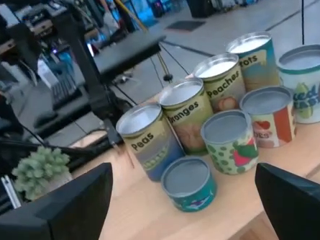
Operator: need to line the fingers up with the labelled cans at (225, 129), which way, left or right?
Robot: right
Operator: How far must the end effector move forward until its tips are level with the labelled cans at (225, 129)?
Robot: about 17.7cm
